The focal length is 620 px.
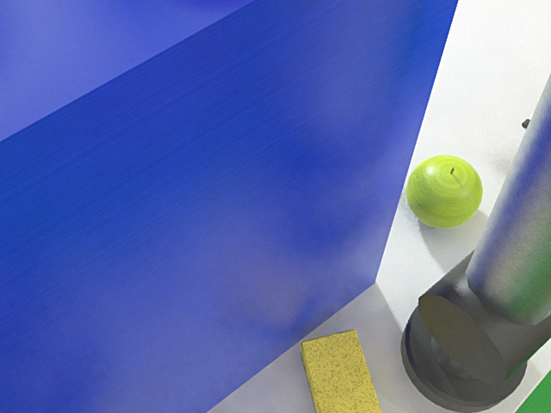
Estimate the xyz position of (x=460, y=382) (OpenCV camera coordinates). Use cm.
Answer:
(17.3, 16.5, 58.7)

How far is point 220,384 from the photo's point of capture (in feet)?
1.880

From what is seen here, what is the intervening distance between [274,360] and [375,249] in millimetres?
158

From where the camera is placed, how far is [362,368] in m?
0.596

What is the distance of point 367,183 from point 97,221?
0.227m

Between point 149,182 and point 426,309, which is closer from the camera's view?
point 149,182

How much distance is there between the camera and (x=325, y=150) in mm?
362

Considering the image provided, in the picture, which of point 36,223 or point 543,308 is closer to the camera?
point 36,223

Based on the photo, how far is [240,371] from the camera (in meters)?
0.585

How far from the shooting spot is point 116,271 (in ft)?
1.013

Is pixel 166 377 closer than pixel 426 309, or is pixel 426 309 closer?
pixel 166 377

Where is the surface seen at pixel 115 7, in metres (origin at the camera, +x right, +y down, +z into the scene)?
(-0.059, -0.074, 0.232)

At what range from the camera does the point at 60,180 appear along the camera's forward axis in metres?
0.235

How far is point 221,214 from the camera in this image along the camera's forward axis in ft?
1.105

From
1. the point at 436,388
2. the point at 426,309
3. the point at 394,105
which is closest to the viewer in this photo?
the point at 394,105

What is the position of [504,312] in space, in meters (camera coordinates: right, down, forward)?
(0.164, 0.076, 0.448)

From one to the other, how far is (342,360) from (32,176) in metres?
0.436

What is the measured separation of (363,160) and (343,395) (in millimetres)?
271

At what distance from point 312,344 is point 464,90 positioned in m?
0.402

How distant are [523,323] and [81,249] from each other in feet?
1.079

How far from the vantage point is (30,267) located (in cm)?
26.1

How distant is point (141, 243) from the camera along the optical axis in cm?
30.5

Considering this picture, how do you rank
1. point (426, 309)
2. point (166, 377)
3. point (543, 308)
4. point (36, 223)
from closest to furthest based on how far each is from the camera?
point (36, 223) → point (543, 308) → point (166, 377) → point (426, 309)
